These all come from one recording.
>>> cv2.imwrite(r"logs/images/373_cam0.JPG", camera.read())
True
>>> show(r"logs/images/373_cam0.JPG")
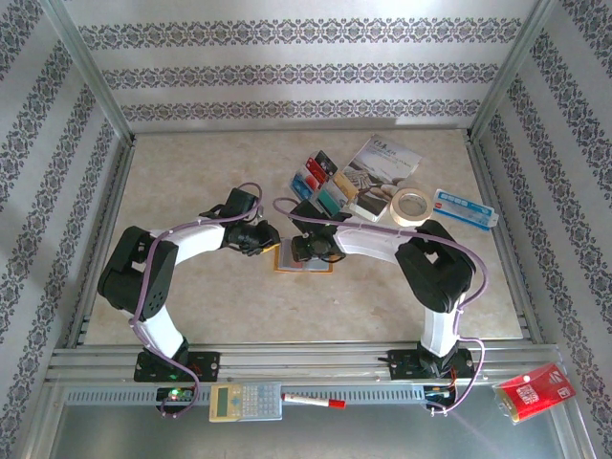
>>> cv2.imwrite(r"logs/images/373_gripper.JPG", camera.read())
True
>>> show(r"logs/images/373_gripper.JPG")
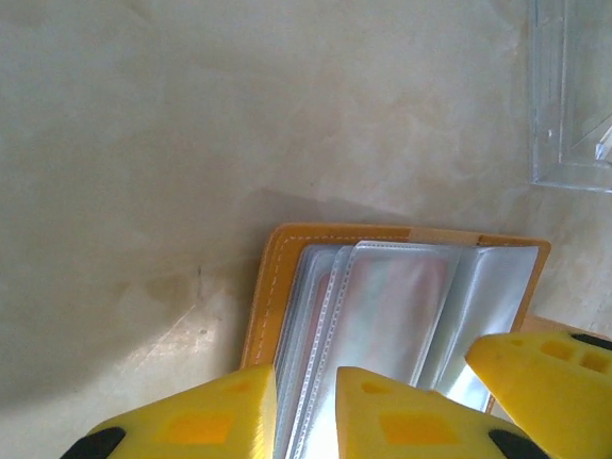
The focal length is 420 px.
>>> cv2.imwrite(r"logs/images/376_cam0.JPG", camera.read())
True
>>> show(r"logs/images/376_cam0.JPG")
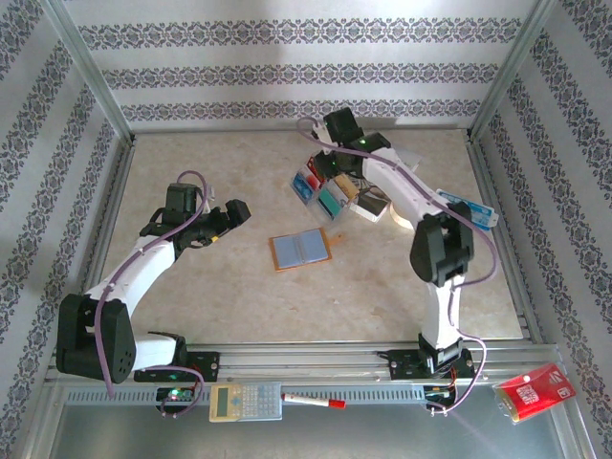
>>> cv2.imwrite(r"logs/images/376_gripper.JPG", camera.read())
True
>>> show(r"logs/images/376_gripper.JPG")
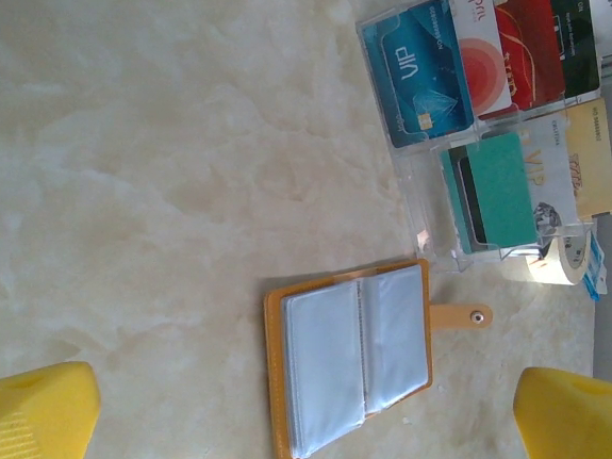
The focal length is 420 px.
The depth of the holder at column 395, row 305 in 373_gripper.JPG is 13.6 centimetres.
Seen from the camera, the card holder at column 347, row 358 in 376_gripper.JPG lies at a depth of 26.9 centimetres.
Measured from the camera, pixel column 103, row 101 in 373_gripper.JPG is 7.9 centimetres away.
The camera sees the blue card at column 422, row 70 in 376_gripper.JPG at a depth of 28.8 centimetres.
